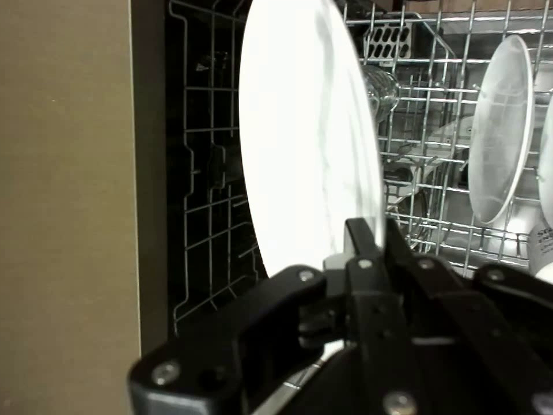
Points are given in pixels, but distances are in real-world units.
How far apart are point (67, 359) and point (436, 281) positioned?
533 millimetres

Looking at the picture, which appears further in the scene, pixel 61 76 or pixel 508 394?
pixel 61 76

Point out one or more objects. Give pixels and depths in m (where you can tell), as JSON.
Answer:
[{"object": "dark brown countertop", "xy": [30, 202], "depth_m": 0.504}, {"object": "dishwasher rack", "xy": [212, 89], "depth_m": 0.615}, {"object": "clear drinking glass", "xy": [381, 95]}]

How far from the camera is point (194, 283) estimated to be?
2.146 ft

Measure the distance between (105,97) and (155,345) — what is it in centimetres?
26.6

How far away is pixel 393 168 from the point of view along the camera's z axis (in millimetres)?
619

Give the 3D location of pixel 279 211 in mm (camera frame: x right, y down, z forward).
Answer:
(2, 3, 246)

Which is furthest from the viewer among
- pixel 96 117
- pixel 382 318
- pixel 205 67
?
pixel 205 67

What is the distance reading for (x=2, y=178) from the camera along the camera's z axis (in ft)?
1.731

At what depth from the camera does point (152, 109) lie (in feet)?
1.345

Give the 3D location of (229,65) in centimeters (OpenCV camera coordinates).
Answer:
(-7.0, -21.4, 64.1)

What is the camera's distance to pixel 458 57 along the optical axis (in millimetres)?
554

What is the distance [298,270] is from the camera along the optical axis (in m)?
0.122

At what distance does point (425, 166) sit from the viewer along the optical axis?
1.978 ft

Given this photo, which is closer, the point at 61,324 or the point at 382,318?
the point at 382,318

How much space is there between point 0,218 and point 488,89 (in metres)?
0.625

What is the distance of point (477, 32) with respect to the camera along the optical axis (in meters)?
0.536

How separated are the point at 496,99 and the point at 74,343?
22.81 inches
